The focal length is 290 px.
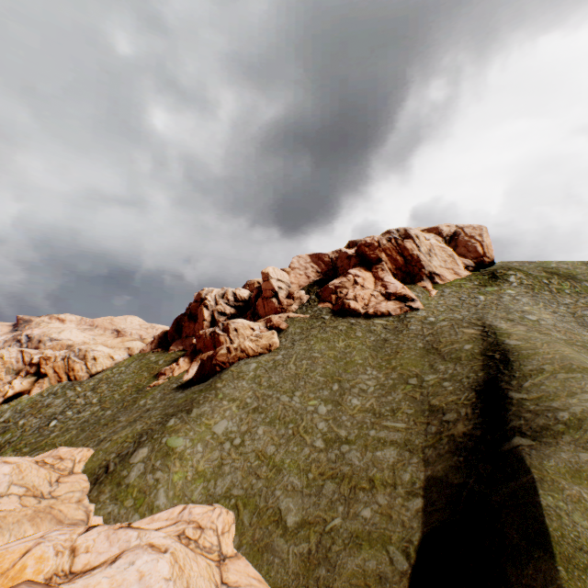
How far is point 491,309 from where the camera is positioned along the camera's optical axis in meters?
36.8

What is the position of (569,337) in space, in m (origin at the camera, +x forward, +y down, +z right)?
(28.28, 4.20, 26.47)

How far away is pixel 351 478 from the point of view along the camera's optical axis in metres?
18.5

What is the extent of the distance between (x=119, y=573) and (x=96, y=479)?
13.5 m

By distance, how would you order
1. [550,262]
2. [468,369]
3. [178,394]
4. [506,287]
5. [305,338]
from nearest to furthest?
[468,369]
[178,394]
[305,338]
[506,287]
[550,262]

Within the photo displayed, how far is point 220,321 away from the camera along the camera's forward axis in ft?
184

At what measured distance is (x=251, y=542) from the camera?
1634cm

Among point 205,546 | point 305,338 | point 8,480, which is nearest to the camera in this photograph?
point 205,546

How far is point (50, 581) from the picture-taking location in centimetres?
1120

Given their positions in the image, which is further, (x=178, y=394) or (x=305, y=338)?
(x=305, y=338)

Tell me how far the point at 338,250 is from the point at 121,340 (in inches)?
1999

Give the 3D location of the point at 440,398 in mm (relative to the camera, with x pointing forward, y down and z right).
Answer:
(22812, 8091, 11371)

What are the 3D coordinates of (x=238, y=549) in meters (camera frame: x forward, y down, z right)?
(16.11, 14.02, -3.05)

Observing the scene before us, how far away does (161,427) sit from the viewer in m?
25.8

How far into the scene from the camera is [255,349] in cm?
3616

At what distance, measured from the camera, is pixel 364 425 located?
22.9 metres

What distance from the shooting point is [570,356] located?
20.2 meters

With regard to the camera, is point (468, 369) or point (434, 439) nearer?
point (434, 439)

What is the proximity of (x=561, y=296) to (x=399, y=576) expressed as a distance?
42.8 m

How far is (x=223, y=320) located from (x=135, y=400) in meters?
21.4

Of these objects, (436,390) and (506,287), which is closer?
(436,390)

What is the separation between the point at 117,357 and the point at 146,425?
36889mm

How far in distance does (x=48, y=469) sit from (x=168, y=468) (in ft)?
30.1
